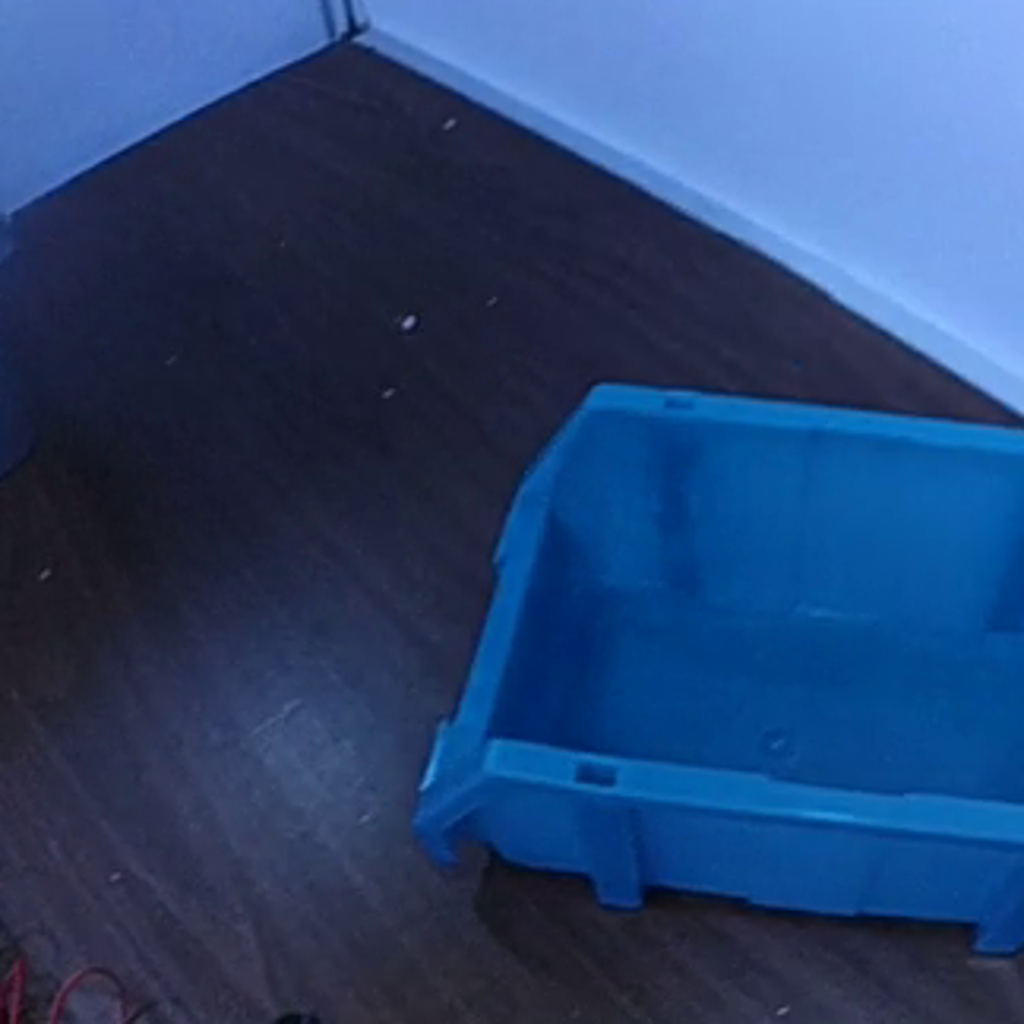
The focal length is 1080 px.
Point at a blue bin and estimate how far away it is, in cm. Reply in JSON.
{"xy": [816, 655], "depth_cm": 42.9}
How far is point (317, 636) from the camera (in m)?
0.445
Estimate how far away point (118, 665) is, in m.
0.436
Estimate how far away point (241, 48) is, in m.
0.810
